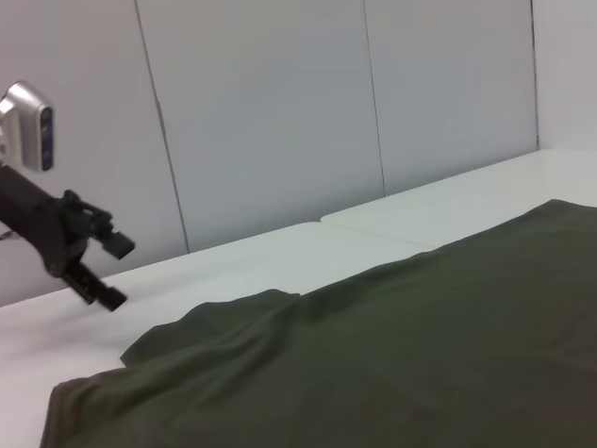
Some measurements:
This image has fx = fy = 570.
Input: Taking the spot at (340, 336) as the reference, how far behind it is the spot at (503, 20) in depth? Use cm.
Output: 66.8 cm
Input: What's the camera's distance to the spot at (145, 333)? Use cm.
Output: 58.1 cm
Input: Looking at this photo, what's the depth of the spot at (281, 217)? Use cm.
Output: 101.5 cm
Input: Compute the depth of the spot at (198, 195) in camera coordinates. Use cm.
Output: 94.0 cm
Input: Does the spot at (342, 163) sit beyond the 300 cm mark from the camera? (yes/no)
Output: No
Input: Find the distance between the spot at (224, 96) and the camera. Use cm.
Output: 93.4 cm
